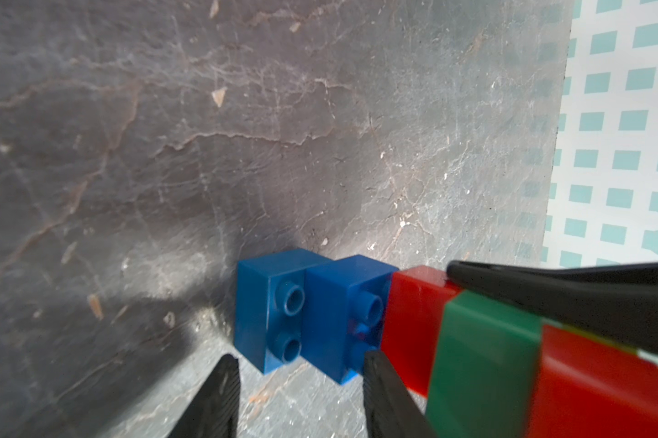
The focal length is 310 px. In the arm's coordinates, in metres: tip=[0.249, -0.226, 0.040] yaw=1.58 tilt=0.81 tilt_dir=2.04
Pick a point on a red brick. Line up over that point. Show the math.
Red brick: pixel (415, 326)
Spot straight below the gripper: (275, 355)
Offset right in the image ≈ 0.027 m
Offset up in the image ≈ 0.013 m
Image right, in the arm's axes = (cos(yaw), sin(yaw)) = (cos(1.58), sin(1.58)) = (-0.009, 1.000)
Image up, in the arm's axes = (-sin(yaw), cos(yaw)) = (-1.000, -0.009)
Move = offset right * image right + offset up * image up = 0.027 * (-0.009, 1.000) + 0.013 * (-1.000, -0.009) = (-0.013, 0.027) m
Goal = tip + move = (0.249, -0.226) + (-0.013, 0.027) = (0.236, -0.199) m
Length of the move = sqrt((-0.013)^2 + 0.027^2) = 0.030 m
Lined up before moving (within 0.02 m)? 0.030 >= 0.02, so no
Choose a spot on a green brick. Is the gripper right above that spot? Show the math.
Green brick: pixel (481, 359)
Spot straight below the gripper: (275, 355)
Offset right in the image ≈ 0.020 m
Offset up in the image ≈ 0.016 m
Image right, in the arm's axes = (cos(yaw), sin(yaw)) = (cos(1.58), sin(1.58)) = (-0.009, 1.000)
Image up, in the arm's axes = (-sin(yaw), cos(yaw)) = (-1.000, -0.009)
Move = offset right * image right + offset up * image up = 0.020 * (-0.009, 1.000) + 0.016 * (-1.000, -0.009) = (-0.016, 0.020) m
Goal = tip + move = (0.249, -0.226) + (-0.016, 0.020) = (0.233, -0.206) m
Length of the move = sqrt((-0.016)^2 + 0.020^2) = 0.026 m
Lined up (within 0.02 m)? 0.026 >= 0.02, so no
